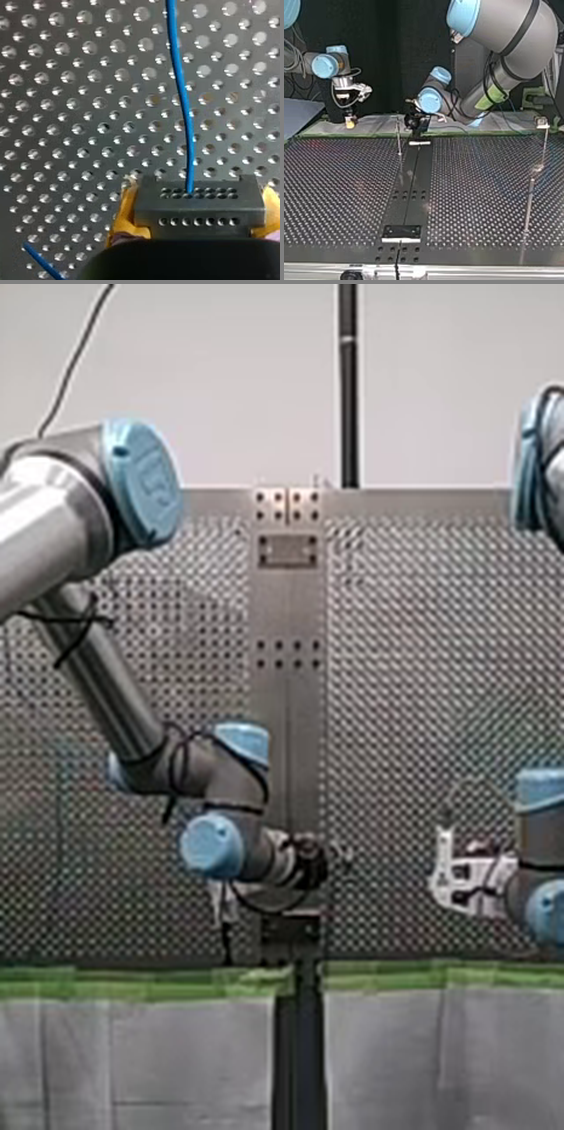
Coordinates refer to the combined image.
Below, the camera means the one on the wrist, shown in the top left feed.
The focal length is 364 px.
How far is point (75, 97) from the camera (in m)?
0.275
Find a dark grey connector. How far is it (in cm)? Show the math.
Position in the image: (199, 200)
Endpoints: (133, 209), (263, 206)
Apparent size = sqrt((263 - 133)**2 + (209 - 206)**2) = 130 px
Actual size ~ 4.1 cm
Depth = focal length * actual size / apparent size = 364 * 4.1 / 130 = 11.5 cm
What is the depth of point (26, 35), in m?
0.260
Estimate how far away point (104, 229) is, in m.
0.318
